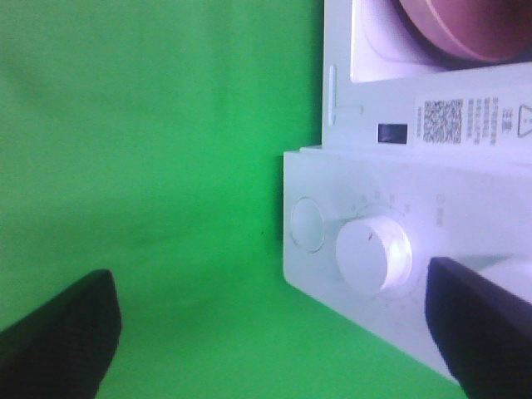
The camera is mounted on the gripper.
The distance separating the dial from the fingertips is 0.091m.
